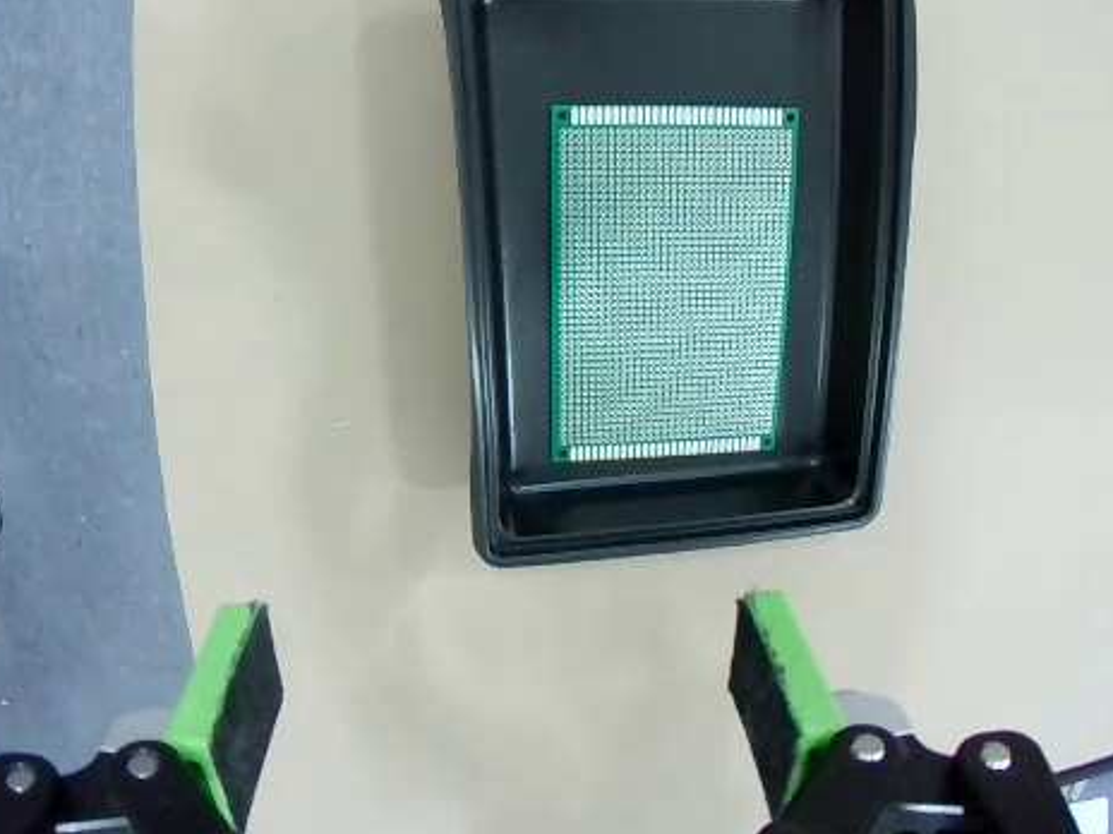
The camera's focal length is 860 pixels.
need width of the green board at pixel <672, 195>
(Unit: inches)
3.1 inches
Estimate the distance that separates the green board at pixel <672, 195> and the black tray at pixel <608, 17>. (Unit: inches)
2.3 inches
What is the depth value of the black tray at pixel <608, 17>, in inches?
9.6 inches
